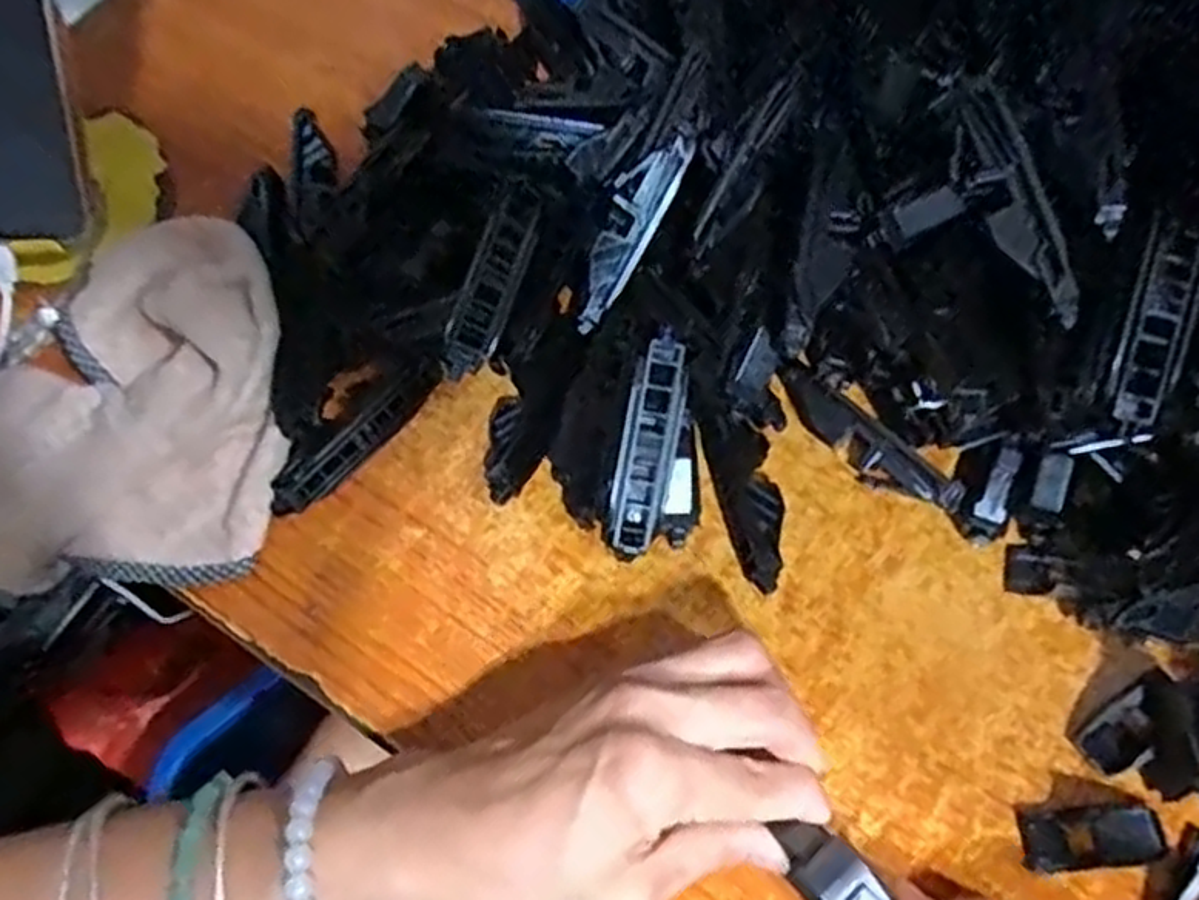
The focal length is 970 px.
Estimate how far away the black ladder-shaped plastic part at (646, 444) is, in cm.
34.1
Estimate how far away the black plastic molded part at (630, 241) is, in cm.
36.7
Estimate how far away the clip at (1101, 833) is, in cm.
30.5
